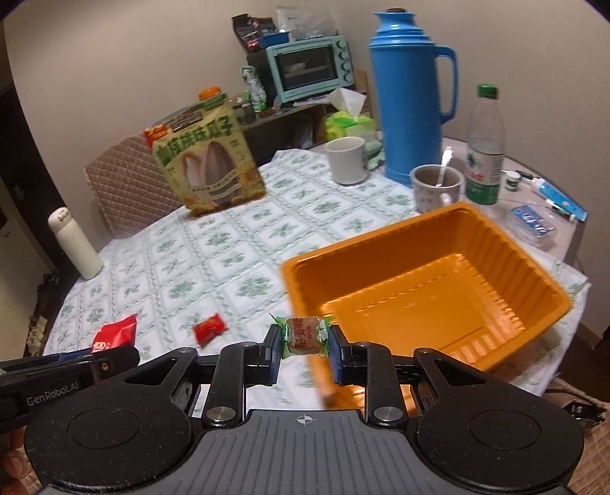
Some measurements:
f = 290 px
> Would a 10cm slot accommodate the white cup at (344,152) widthwise? Reply YES or NO.
YES
> Looking at this photo, is the white cup at (344,152) or the orange tray farther from where the picture was taken?
The white cup
